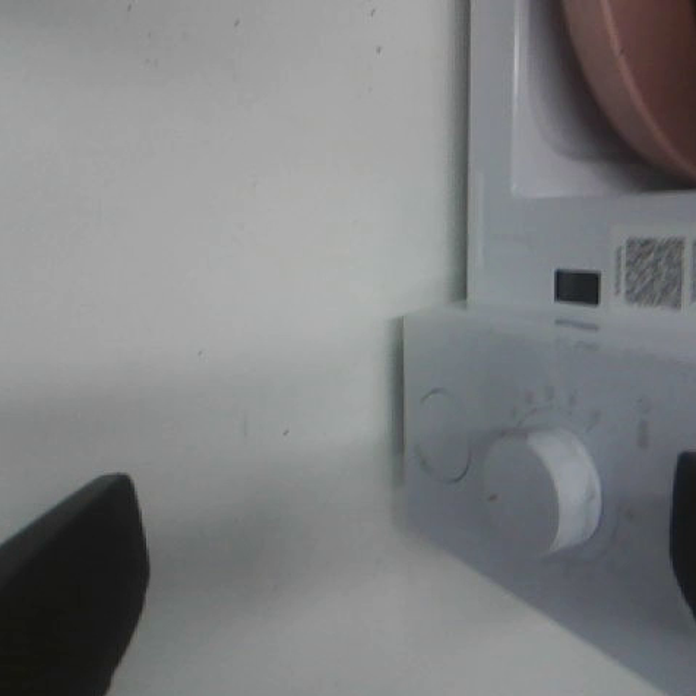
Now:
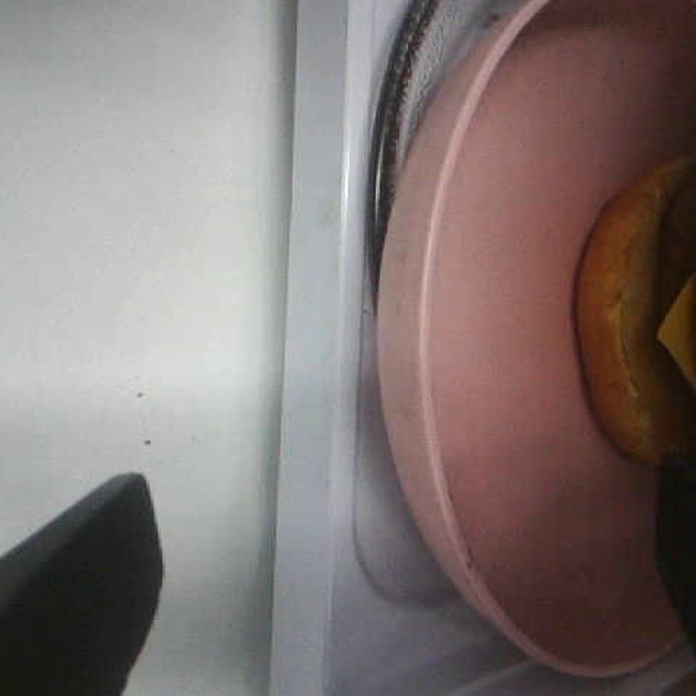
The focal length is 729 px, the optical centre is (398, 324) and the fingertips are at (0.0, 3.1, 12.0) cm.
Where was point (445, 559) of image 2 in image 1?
[598, 62]
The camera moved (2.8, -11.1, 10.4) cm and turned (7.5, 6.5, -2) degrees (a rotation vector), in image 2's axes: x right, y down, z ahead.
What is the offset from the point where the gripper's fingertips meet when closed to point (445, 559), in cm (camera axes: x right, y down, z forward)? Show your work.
Match in image 1: (598, 62)
Lens distortion: small
Without the rotation = (598, 62) rotated by (-7.5, -6.5, 2) degrees = (513, 176)
Disparity in y = 176 − 559 = -383 px
Pixels from centre = 176 − 324 = -148 px
Depth = (focal length × move down − pixels from centre × move ahead) / disparity = (729 × (-11.1) − (-148) × 10.4) / (-383) = (-8091.9 − (-1539.2)) / (-383) = -6552.7 / (-383) = 17.1 cm
Right of the camera = (x − centre x) × depth / focal length = (445 − 398) × 17.1 / 729 = 1.1 cm
Down from the camera = (y − centre y) × depth / focal length = (559 − 324) × 17.1 / 729 = 5.5 cm
From the fingertips = (right, down, depth) − fingertips = (1.1, 5.5, 17.1) − (0.0, 3.1, 12.0) = (1.1, 2.4, 5.1) cm
Between the fingers? no
